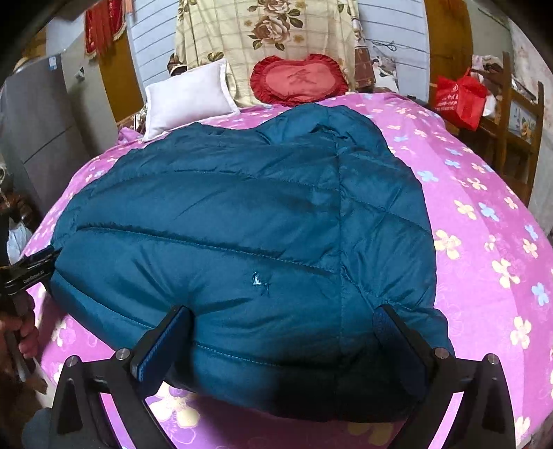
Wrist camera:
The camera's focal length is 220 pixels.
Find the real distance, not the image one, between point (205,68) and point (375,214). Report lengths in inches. approx. 42.3in
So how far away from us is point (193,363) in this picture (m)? approx. 0.090m
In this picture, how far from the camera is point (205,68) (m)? approx. 0.790m
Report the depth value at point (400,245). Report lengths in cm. approx. 11.9cm
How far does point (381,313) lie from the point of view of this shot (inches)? approx. 3.7in
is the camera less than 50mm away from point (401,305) no
